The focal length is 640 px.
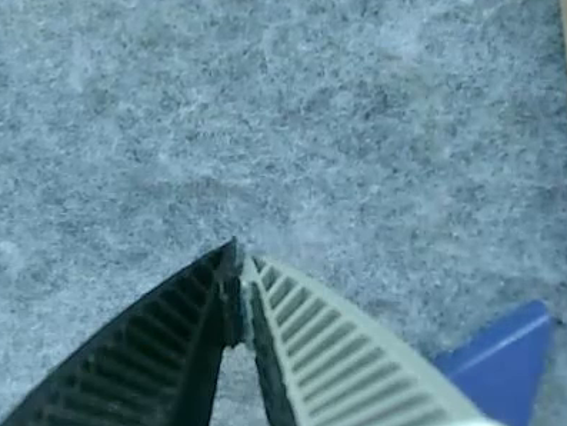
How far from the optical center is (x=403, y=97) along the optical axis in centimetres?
13.1

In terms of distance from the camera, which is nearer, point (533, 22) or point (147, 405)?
point (147, 405)

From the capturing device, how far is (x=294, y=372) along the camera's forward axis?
91 mm

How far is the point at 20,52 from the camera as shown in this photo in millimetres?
135

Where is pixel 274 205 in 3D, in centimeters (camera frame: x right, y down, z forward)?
(-0.2, -0.2, 14.0)

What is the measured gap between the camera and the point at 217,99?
0.441ft

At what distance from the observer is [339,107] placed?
13.3 cm

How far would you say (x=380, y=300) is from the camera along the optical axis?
14.5 cm

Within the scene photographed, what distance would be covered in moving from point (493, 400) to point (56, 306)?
3.90 inches

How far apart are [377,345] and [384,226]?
0.050 metres

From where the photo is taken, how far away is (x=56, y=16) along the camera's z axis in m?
0.132

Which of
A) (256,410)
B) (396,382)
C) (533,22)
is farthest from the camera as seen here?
(256,410)

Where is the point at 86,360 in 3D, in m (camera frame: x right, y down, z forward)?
(-0.028, 0.021, 0.092)

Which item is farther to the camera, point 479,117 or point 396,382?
point 479,117

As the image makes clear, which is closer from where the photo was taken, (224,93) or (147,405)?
(147,405)

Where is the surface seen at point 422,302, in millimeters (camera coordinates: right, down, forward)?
(31, 20, 144)

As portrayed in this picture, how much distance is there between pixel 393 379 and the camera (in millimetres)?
86

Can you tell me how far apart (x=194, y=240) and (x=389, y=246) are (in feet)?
0.140

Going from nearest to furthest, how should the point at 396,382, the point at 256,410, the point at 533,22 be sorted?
the point at 396,382
the point at 533,22
the point at 256,410

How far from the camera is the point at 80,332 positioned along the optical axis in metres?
0.153

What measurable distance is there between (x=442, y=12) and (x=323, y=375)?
76 mm

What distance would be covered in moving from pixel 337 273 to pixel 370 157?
27 millimetres

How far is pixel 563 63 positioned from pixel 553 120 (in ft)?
0.038
